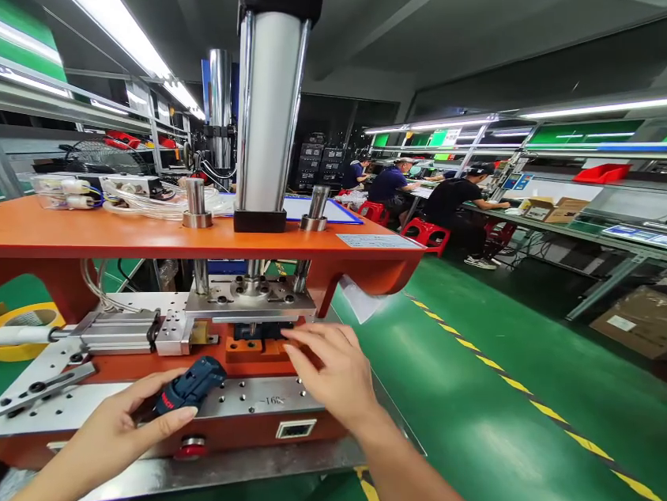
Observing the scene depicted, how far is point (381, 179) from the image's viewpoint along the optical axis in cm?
337.0

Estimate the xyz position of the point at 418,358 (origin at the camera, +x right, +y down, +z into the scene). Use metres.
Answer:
(0.450, 0.793, 1.549)

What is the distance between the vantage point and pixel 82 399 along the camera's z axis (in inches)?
8.90

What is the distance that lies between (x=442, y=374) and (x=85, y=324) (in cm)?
163.8

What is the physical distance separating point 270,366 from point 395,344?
1.462m

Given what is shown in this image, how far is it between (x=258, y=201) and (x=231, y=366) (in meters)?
0.287

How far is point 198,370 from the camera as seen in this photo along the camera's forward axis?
233mm

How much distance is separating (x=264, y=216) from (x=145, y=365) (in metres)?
0.315

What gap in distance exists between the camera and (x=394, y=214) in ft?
11.908

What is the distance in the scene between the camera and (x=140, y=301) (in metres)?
0.400

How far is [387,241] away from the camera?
0.264 m

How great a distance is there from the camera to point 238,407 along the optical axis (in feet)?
0.905

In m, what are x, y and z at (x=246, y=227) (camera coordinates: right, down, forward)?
(-0.081, -0.029, 0.226)

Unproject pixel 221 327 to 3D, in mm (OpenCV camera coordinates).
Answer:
(-175, 162, 364)

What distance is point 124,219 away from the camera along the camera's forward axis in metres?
0.217

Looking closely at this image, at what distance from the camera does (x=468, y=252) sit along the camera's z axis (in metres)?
3.184
